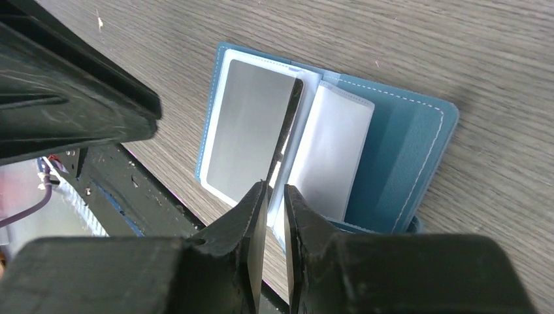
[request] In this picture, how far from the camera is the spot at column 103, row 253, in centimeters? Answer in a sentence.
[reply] Along the camera's viewing axis, the spot at column 103, row 253 is 3.3 cm out.
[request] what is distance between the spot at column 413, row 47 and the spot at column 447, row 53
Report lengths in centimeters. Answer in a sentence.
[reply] distance from the spot at column 413, row 47 to the spot at column 447, row 53 is roughly 1.5 cm
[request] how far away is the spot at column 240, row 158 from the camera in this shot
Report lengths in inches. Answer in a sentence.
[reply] The camera sees the spot at column 240, row 158 at a depth of 7.0 in.
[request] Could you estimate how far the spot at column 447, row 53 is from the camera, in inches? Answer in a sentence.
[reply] In camera coordinates, the spot at column 447, row 53 has a depth of 4.9 in.
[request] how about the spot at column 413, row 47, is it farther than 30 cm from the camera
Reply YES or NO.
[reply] NO
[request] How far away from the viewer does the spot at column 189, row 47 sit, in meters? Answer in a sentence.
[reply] In this image, the depth of the spot at column 189, row 47 is roughly 0.215 m.
